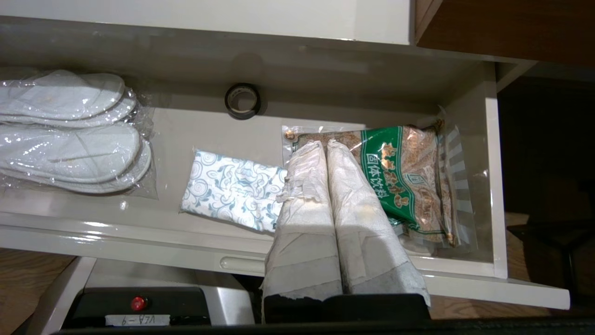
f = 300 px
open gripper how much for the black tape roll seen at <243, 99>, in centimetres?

Somewhere near 6.2 cm.

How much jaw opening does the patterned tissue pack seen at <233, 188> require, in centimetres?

I'd estimate 9.9 cm.

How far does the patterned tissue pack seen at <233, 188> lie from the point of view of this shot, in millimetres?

Depth: 471 mm.

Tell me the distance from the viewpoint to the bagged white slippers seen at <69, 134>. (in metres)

It's 0.498 m away.

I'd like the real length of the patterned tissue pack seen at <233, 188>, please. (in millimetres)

148 mm.

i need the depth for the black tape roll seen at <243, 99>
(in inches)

I'd estimate 21.2 in.

